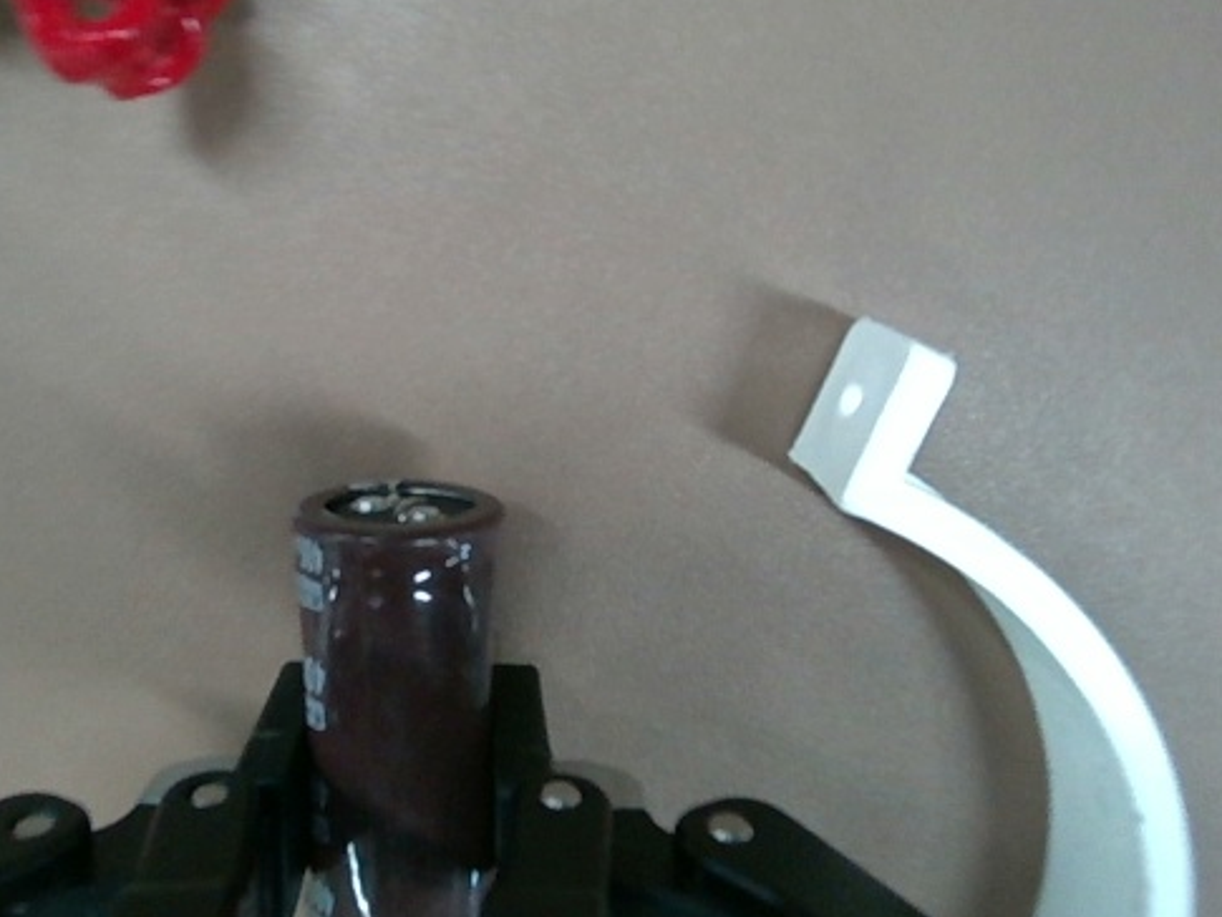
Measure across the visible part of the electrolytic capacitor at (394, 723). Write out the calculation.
Actual size ≈ 2.6 cm
Edge pixels: (308, 723), (490, 723)
Size in the image = 490 − 308 = 182 px
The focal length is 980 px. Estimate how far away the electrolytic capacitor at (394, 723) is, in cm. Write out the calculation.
Distance = focal length × actual size ÷ size in the image = 980 × 2.6 ÷ 182 = 14.0 cm
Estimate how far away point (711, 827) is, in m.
0.110
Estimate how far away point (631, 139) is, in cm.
15.2
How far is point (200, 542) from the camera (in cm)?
16.3
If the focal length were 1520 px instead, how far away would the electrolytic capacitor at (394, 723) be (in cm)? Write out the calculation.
Distance = focal length × actual size ÷ size in the image = 1520 × 2.6 ÷ 182 = 21.7 cm
